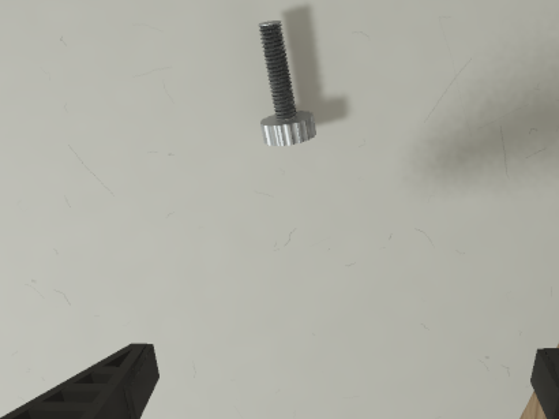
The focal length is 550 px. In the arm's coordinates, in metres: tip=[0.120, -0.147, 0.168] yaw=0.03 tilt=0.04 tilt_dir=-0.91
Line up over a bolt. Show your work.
Bolt: pixel (285, 116)
Going straight down, the gripper lands at: (341, 218)
Gap right in the picture ≈ -0.020 m
Gap up in the picture ≈ 0.044 m
Picture right, in the arm's axes = (cos(yaw), sin(yaw)) = (cos(0.03), sin(0.03)) = (1.000, 0.030)
Picture up, in the arm's axes = (-sin(yaw), cos(yaw)) = (-0.030, 1.000)
Move = gap right × picture right + gap up × picture up = -0.020 × (1.000, 0.030) + 0.044 × (-0.030, 1.000) = (-0.021, 0.043) m
Target = tip + move = (0.120, -0.147) + (-0.021, 0.043) = (0.099, -0.104) m
Distance to move = √((-0.021)² + 0.043²) = 0.048 m
Lined up before the move (within 0.02 m)? 0.048 ≥ 0.02, so no
